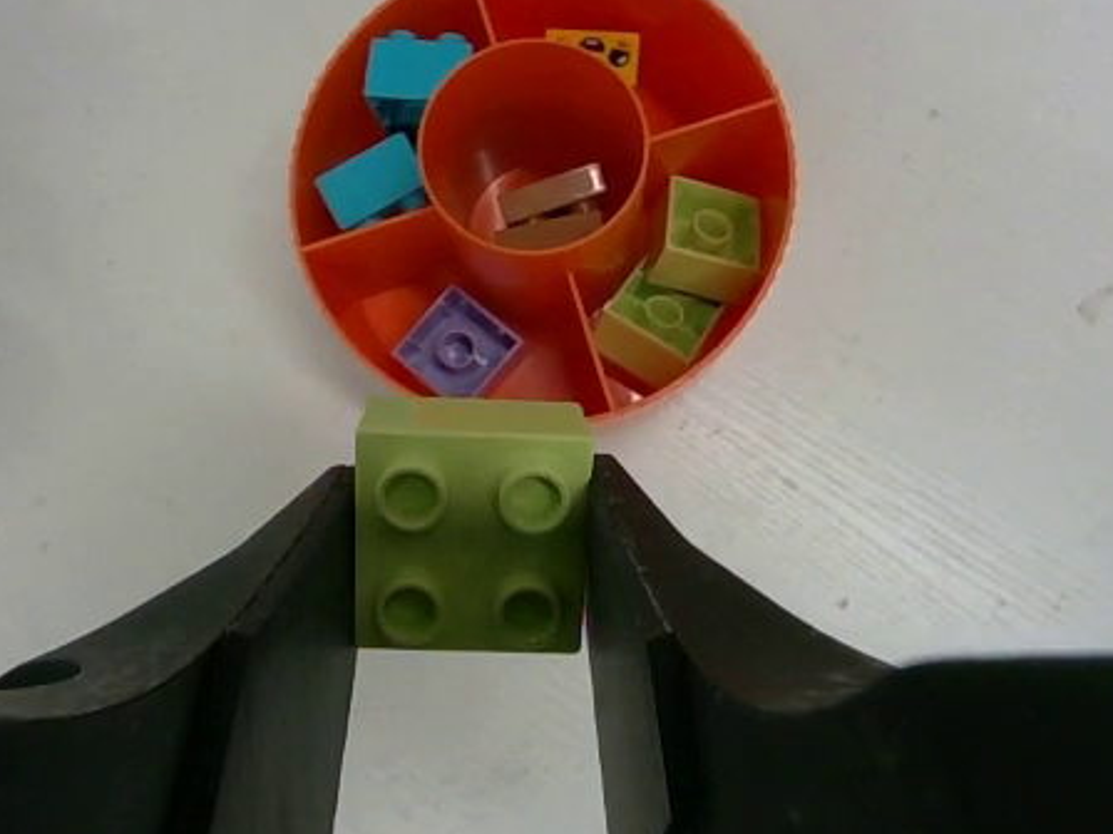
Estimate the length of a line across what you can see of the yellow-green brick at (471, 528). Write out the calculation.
Actual span: about 3.5 cm
Endpoints: (467, 650), (476, 399)
Span in the image = sqrt((476 - 467)^2 + (650 - 399)^2) = 251 px
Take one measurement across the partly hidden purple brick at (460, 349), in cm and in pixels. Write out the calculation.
Actual span: about 3.2 cm
Endpoints: (424, 319), (495, 380)
Span in the image = sqrt((495 - 424)^2 + (380 - 319)^2) = 94 px
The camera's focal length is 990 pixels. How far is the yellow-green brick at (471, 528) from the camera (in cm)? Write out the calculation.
Depth = focal length * actual span / span in the image = 990 * 3.5 / 251 = 13.8 cm
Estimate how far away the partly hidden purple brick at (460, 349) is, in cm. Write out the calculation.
Depth = focal length * actual span / span in the image = 990 * 3.2 / 94 = 33.7 cm
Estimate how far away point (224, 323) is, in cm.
38.7
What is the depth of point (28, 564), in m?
0.38
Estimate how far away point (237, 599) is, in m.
0.09
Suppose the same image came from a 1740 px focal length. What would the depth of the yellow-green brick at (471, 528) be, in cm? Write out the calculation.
Depth = focal length * actual span / span in the image = 1740 * 3.5 / 251 = 24.3 cm
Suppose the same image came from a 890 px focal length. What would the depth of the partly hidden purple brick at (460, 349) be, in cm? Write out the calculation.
Depth = focal length * actual span / span in the image = 890 * 3.2 / 94 = 30.3 cm
